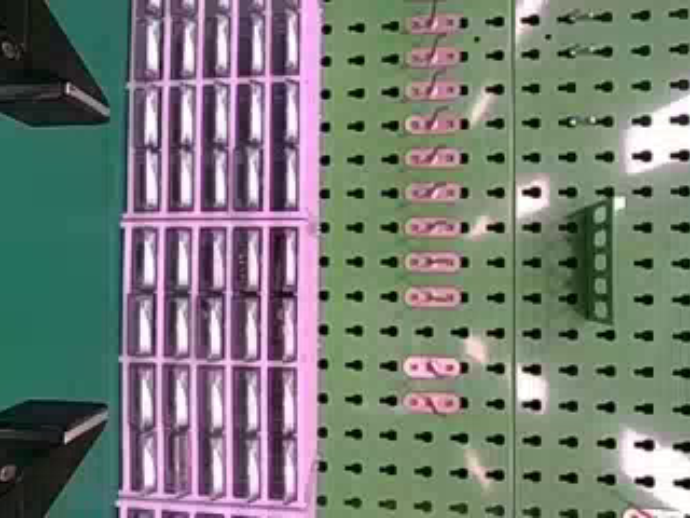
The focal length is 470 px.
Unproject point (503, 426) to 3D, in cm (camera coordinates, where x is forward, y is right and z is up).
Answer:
(66.4, 22.2, -23.6)

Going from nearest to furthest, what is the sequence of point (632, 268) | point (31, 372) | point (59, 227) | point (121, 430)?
point (31, 372) → point (59, 227) → point (121, 430) → point (632, 268)

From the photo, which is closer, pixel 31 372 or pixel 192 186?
pixel 31 372

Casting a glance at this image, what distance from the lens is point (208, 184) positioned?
0.549 metres

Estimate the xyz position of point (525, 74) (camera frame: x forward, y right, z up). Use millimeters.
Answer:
(681, 257, 264)

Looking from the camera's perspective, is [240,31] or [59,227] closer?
[59,227]

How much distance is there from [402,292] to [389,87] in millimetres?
301

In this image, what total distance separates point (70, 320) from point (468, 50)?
2.065ft

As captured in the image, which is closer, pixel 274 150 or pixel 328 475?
pixel 274 150

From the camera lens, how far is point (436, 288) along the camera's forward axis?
676mm

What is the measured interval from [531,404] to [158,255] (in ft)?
1.814

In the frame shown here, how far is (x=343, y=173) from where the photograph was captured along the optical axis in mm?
690

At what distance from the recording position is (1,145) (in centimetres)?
36.3

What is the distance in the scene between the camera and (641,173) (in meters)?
0.667

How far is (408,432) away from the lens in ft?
2.199

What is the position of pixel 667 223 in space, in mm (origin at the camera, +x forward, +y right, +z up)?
(663, 444, 49)

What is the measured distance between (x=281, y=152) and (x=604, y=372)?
547 mm

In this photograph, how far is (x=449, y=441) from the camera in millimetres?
666

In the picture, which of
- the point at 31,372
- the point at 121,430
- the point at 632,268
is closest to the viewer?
the point at 31,372

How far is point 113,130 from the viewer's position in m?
0.529

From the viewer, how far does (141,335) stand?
534 millimetres

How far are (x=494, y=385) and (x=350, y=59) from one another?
0.520 meters

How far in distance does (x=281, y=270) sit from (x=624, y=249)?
1.557 ft
